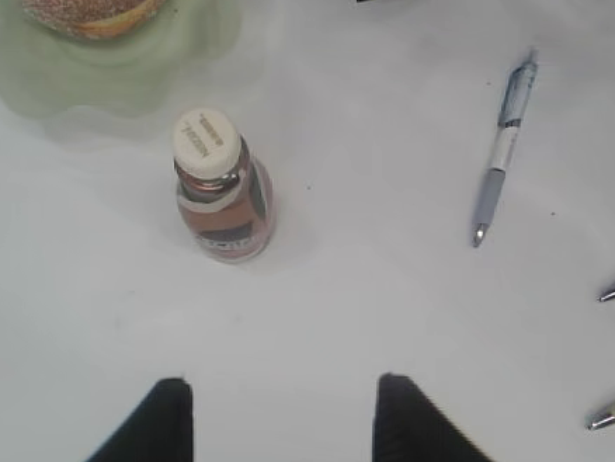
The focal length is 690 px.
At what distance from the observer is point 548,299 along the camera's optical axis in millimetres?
468

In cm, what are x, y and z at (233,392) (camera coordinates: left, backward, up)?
(4.9, -45.0, -10.6)

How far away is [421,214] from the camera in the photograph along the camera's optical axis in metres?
0.481

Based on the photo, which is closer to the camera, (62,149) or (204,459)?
(204,459)

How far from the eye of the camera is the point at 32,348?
1.494 feet

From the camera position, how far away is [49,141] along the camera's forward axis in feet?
1.609

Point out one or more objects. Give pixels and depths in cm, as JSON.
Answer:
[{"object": "coffee", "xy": [221, 184], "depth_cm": 34.0}]

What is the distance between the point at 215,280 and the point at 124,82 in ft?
0.531

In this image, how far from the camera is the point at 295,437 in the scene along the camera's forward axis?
0.445 m

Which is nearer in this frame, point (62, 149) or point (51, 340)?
point (51, 340)

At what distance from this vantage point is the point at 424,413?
0.103m

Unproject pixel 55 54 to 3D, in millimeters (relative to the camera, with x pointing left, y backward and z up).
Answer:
(186, -505, 130)

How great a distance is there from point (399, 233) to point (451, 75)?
12.4 centimetres

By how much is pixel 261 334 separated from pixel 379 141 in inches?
6.29

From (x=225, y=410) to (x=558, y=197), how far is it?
0.267 meters

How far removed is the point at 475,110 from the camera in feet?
1.640

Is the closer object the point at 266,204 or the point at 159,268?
the point at 266,204

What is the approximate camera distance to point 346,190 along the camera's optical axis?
0.485 metres
